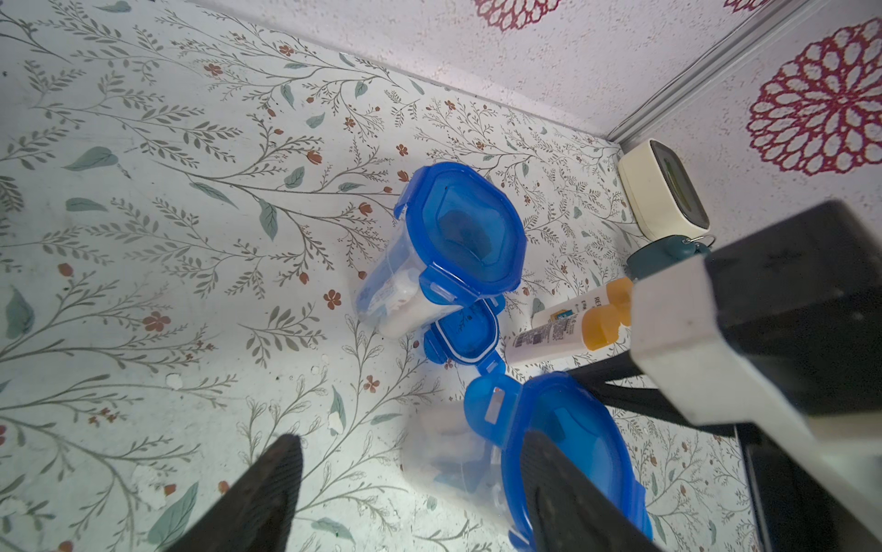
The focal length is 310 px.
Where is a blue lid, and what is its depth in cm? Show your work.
Pixel: (466, 234)
Edge pixels: (438, 163), (486, 296)
Apparent size = √((486 − 438)² + (296 − 163)²) = 141 px
True size ≈ 8.5 cm
Depth = focal length × true size / apparent size = 310 × 8.5 / 141 = 18.7 cm
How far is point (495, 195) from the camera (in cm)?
21.2
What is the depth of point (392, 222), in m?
0.338
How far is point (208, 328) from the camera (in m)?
0.230
